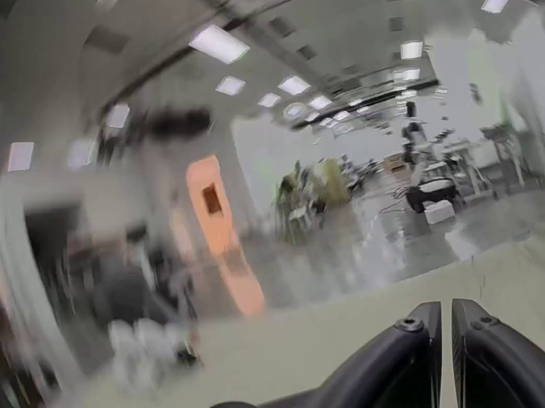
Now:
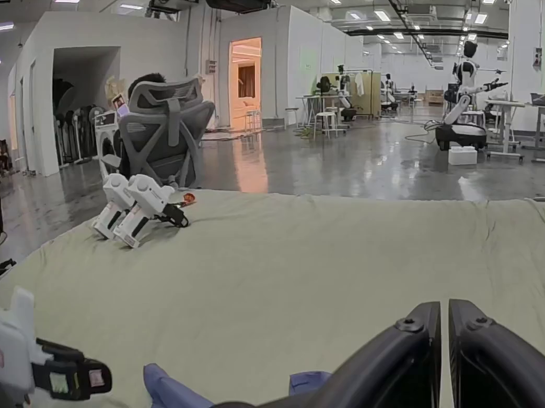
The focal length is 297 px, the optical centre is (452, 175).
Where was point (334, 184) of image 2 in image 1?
[328, 280]
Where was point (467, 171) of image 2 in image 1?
[449, 225]
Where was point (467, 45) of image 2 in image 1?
[407, 104]
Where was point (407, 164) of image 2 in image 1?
[391, 236]
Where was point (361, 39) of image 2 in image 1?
[308, 129]
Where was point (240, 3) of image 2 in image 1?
[183, 129]
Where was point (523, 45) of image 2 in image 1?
[457, 85]
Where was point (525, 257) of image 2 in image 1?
[520, 301]
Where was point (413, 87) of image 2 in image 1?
[371, 159]
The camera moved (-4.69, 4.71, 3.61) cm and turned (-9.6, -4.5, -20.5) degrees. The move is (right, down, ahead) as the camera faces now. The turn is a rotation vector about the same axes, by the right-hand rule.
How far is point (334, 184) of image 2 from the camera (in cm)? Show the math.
Same point in image 1: (328, 280)
Lens distortion: too large to triangulate
Estimated depth ≈ 267.1 cm
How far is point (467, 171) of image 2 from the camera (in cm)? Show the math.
Same point in image 1: (449, 225)
Lens distortion: small
With the camera's turn undone = (449, 225) rotated by (9.6, 4.5, 20.5) degrees = (463, 176)
Disparity in y = 176 - 171 = 5 px, too small to triangulate
Estimated depth ≈ 318.0 cm
